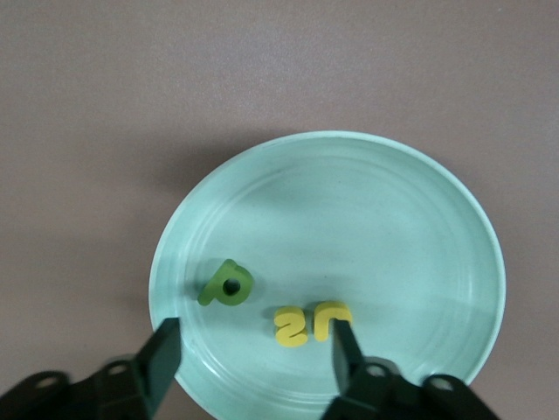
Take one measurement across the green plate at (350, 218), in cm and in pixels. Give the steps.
Physical size ~ 19.0 cm
Opposite edges: (151, 313), (494, 232)
Size in the image = sqrt((494 - 151)**2 + (313 - 232)**2) = 352 px
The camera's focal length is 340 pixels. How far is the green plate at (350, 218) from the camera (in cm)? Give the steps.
Depth = focal length * physical size / size in the image = 340 * 19.0 / 352 = 18.4 cm
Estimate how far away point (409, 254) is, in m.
0.20
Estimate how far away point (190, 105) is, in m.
0.18
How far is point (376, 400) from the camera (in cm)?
9.5
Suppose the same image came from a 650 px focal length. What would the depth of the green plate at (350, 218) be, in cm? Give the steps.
Depth = focal length * physical size / size in the image = 650 * 19.0 / 352 = 35.1 cm
